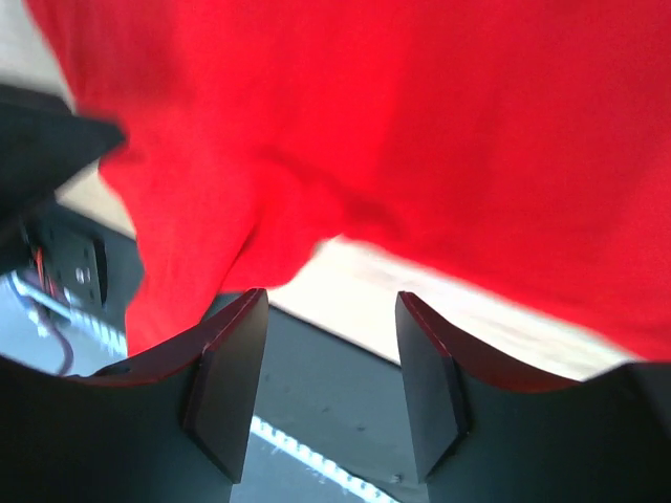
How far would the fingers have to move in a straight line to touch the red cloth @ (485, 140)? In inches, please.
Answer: 3.5 in
